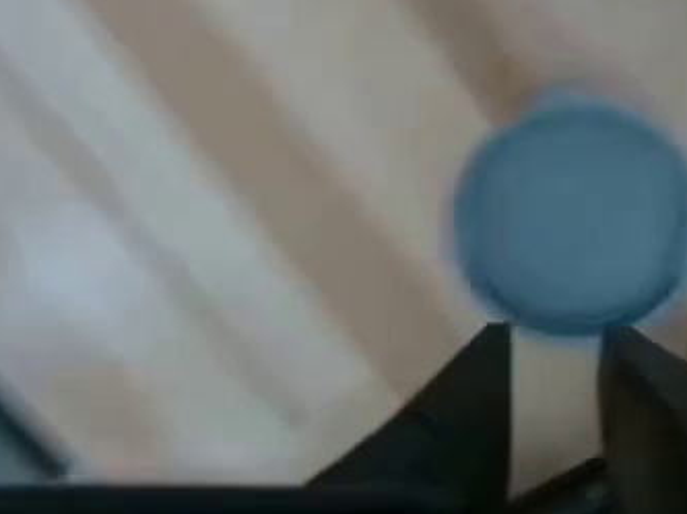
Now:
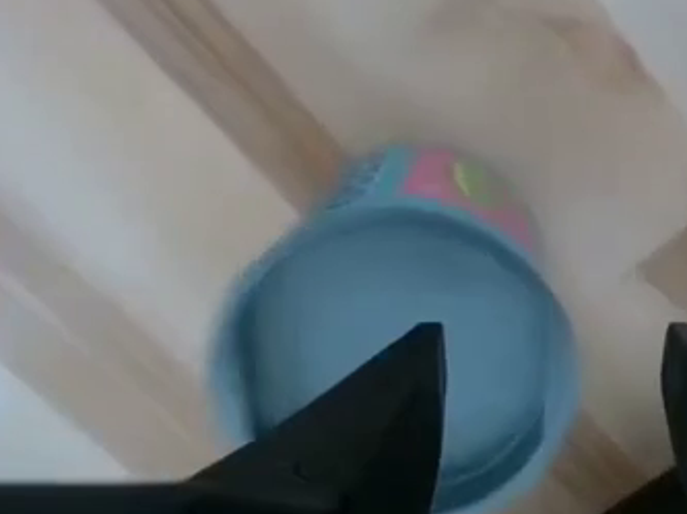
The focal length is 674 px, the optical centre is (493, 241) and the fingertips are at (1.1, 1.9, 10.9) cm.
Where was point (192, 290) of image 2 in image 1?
[418, 187]
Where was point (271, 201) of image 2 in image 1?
[474, 120]
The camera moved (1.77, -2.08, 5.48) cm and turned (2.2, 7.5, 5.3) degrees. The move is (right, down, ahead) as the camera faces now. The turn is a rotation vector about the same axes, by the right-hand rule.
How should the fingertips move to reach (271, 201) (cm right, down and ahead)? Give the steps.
In image 1: (474, 120)
Lens distortion: small
Corrected for the turn = (474, 120) rotated by (-2.2, -7.5, -5.3) degrees = (375, 151)
Disparity in x = 375 - 271 = 104 px
Pixels from centre = 375 - 493 = -118 px
Depth = (focal length × move right - pixels from centre × move ahead) / disparity = (674 × 1.77 - (-118) × 5.48) / 104 = (1192.98 - (-646.64)) / 104 = 1839.62 / 104 = 17.7 cm
Right of the camera = (x - centre x) × depth / focal length = (271 - 493) × 17.7 / 674 = -5.8 cm
Down from the camera = (y - centre y) × depth / focal length = (201 - 241) × 17.7 / 674 = -1.1 cm
From the fingertips = (right, down, depth) - fingertips = (-5.8, -1.1, 17.7) - (1.1, 1.9, 10.9) = (-6.9, -3.0, 6.8) cm
Between the fingers? no
